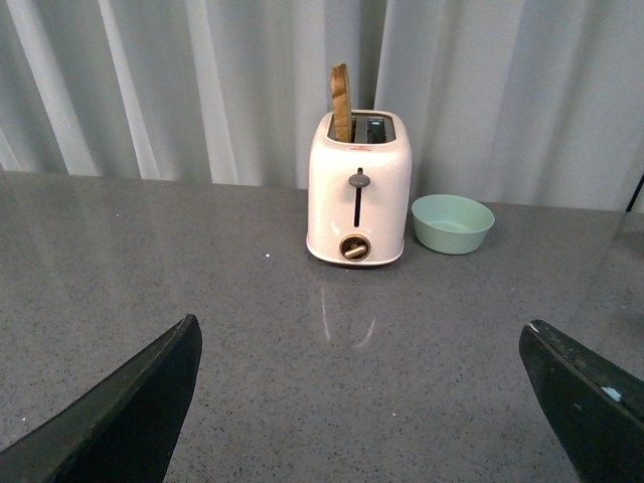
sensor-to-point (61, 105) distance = 0.729 meters.
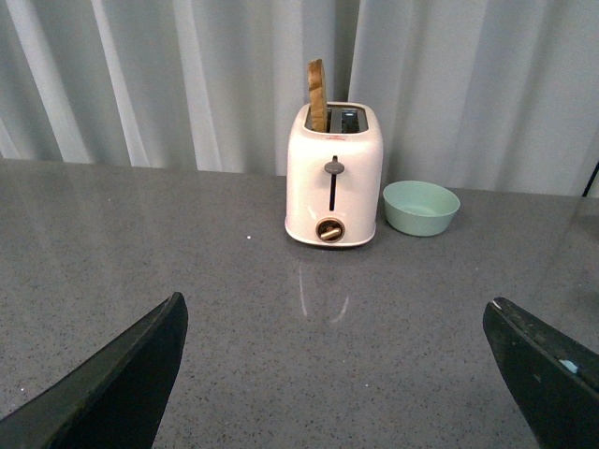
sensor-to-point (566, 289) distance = 0.484 meters.
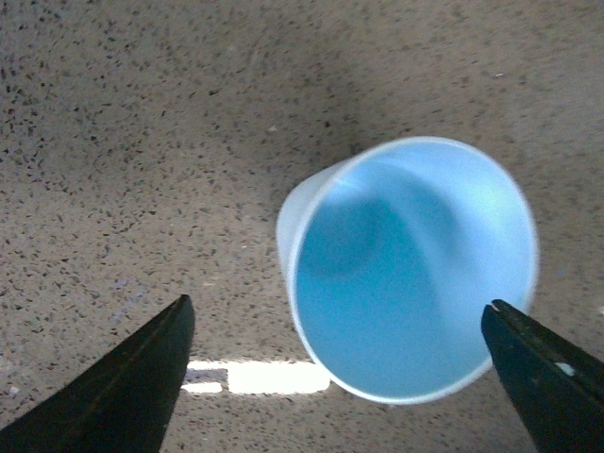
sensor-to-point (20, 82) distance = 0.149 meters.
